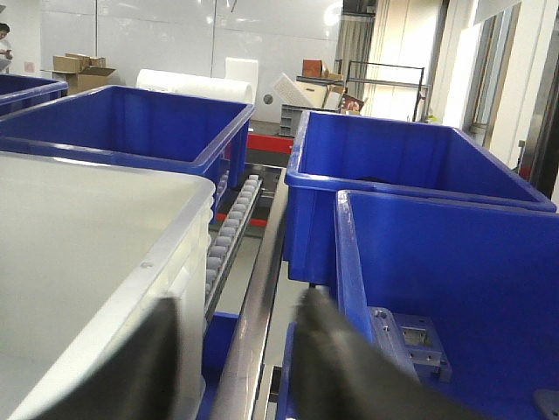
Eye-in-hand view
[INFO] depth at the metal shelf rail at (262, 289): 541 mm
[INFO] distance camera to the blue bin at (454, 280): 571 mm
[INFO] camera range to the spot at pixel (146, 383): 83 mm
